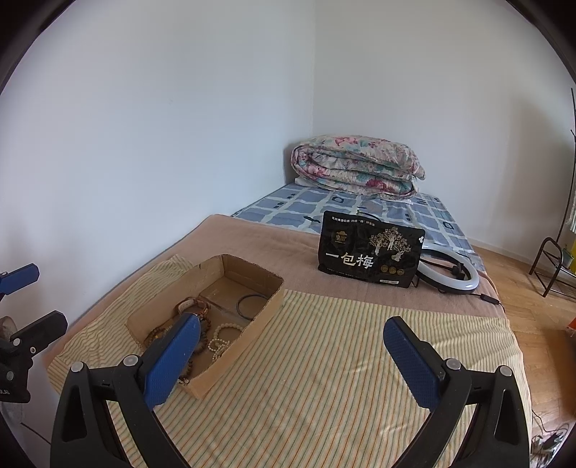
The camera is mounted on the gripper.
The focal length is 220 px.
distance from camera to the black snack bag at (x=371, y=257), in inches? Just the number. 18.8
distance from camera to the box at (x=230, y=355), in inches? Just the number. 11.1
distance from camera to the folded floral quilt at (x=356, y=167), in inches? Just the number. 43.4
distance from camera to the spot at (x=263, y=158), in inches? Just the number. 39.2
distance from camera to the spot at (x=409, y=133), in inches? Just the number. 49.3
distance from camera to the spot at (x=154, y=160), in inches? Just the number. 18.8
